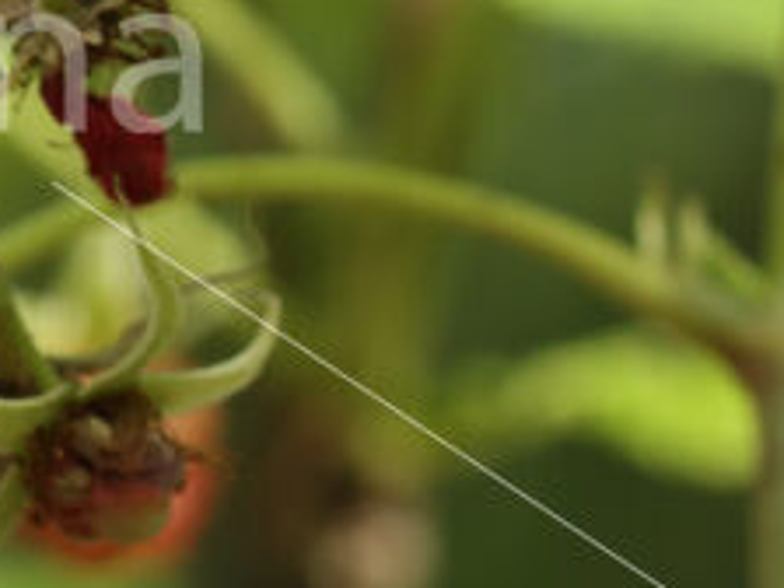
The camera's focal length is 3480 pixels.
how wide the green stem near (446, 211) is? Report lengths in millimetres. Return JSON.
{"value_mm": 3}
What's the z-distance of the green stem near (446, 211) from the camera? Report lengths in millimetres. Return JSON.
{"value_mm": 185}
